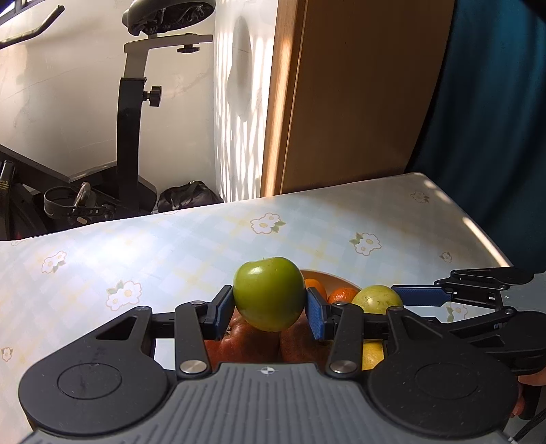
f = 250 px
<question>depth of point (215, 51)
[inches]</question>
<answer>25.9</answer>
<question>Point (286, 86) is how far from the camera in inches?</question>
<answer>11.6</answer>
<question>What's the depth to point (156, 124) in inches?</question>
<answer>31.3</answer>
